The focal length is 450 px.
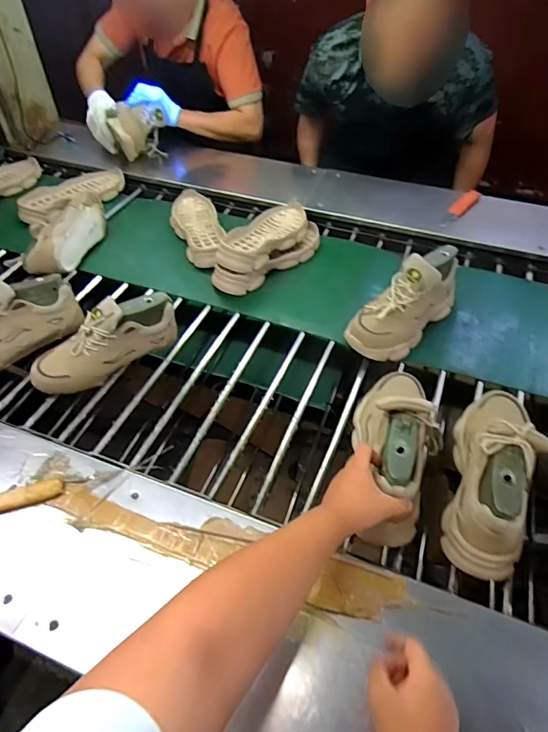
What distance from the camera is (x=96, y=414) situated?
0.82 meters

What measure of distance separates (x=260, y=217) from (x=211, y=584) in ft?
2.97

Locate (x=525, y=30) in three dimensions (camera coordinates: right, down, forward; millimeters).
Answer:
(1048, -1394, 1892)

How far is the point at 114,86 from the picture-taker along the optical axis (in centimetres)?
146.6

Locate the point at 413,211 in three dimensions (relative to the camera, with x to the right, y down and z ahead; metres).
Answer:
(0.372, -0.411, 1.214)

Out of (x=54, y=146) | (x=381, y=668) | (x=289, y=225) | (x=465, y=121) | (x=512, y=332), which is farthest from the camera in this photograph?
(x=54, y=146)

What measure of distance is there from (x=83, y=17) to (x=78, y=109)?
0.27 metres

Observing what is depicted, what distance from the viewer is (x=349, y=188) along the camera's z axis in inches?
50.73

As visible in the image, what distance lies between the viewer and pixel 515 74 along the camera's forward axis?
6.584ft

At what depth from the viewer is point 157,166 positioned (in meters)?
1.41

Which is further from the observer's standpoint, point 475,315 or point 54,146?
point 54,146

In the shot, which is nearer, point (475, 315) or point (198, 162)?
point (475, 315)

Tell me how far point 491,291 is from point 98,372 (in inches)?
33.20

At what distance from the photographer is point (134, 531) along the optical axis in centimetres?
62.0

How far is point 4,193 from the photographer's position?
124.2cm

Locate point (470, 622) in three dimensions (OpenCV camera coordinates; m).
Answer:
(0.232, 0.303, 0.538)

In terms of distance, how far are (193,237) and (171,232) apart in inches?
5.32

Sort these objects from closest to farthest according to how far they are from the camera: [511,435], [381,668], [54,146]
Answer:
[381,668] < [511,435] < [54,146]

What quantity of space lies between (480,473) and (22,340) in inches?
31.27

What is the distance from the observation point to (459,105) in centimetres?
122.0

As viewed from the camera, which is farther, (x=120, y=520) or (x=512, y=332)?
(x=512, y=332)

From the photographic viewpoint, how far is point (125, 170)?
131.3 centimetres

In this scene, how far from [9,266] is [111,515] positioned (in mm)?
740
